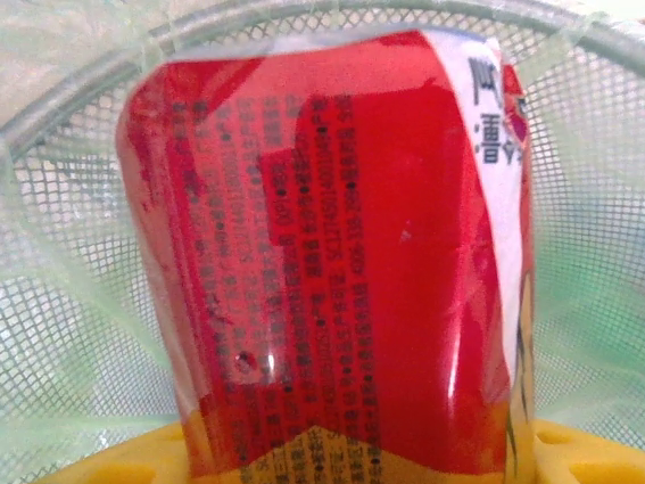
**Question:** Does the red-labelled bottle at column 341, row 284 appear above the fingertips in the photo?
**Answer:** Yes.

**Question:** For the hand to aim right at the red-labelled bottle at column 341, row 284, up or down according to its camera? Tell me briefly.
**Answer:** Up from the camera's view.

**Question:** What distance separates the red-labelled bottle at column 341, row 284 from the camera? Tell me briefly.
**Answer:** Looks like 5.6 cm.

